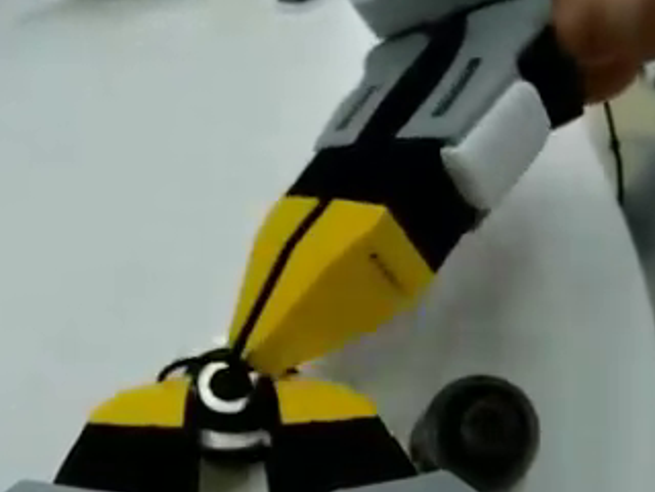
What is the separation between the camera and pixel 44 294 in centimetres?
15.8

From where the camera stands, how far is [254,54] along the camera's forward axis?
1.195ft

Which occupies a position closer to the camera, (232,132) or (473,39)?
(473,39)

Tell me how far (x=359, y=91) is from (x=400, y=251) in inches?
3.16

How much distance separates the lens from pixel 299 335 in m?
0.103

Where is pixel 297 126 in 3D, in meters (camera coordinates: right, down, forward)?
(-0.018, -0.076, 0.271)

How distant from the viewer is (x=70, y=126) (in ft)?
0.843

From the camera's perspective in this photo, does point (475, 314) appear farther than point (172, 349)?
Yes

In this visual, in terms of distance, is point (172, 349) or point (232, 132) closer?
point (172, 349)

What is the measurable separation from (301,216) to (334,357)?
6.1 centimetres

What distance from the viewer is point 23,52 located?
0.379 m

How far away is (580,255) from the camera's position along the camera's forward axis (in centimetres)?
20.7

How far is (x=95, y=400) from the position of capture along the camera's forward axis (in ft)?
0.428

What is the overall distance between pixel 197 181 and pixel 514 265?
0.169 m

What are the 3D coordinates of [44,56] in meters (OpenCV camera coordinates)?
(-0.300, -0.201, 0.364)

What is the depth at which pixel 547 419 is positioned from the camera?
14.3cm

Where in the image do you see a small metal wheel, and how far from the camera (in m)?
[228, 386], 0.127 m

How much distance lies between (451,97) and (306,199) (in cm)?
5.1
